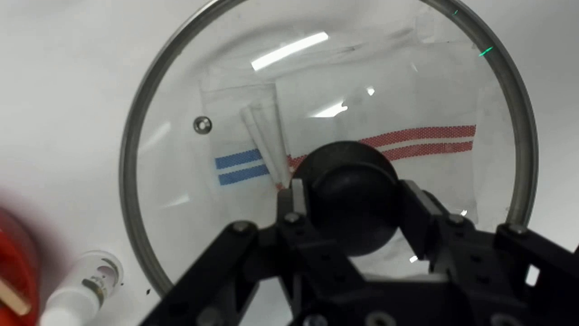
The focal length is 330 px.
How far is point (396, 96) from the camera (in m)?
0.260
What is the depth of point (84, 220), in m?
0.315
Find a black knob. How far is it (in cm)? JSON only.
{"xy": [347, 198], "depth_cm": 15.4}
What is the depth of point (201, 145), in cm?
30.6
